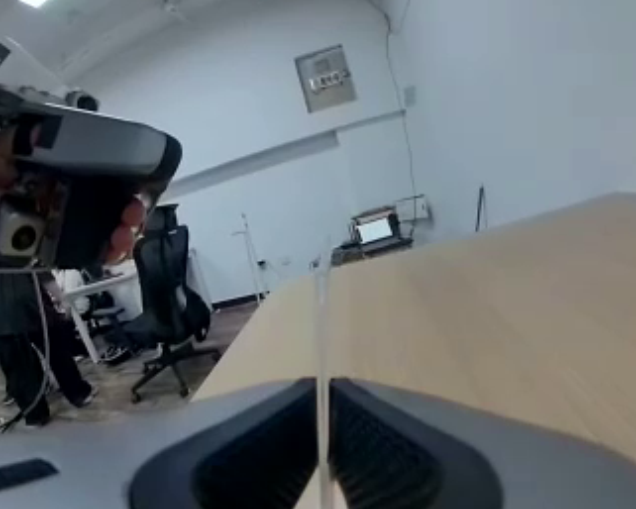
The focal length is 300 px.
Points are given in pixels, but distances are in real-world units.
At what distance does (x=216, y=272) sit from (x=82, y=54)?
2.725 m

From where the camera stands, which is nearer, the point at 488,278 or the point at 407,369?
the point at 407,369

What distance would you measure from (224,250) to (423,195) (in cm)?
201.6

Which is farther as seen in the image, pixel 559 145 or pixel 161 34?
pixel 161 34

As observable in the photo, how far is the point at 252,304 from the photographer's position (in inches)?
123.07

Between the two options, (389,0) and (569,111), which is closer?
(569,111)

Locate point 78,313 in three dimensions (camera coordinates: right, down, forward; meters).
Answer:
(-2.298, 0.595, 2.416)

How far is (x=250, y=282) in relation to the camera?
3067 millimetres

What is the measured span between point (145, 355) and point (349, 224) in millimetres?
2244

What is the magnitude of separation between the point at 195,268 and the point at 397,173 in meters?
2.260

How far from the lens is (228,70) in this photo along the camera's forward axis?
96.22 inches

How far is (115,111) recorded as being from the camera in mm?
2661

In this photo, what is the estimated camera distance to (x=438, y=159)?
2.062 m

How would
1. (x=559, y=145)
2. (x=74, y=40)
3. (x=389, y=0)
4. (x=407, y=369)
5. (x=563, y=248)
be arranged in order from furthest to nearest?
(x=74, y=40), (x=389, y=0), (x=559, y=145), (x=563, y=248), (x=407, y=369)

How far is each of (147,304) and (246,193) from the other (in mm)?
1469

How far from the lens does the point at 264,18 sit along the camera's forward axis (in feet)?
7.479

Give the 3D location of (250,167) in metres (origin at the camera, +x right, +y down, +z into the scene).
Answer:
(-0.645, -0.829, 2.737)

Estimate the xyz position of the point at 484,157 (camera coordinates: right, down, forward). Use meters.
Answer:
(0.868, -0.500, 1.384)

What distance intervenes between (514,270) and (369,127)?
7.688ft

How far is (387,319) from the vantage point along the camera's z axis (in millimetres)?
406

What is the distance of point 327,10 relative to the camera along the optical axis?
2203 millimetres

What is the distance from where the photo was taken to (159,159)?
14.1 centimetres

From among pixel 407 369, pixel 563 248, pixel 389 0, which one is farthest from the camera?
pixel 389 0
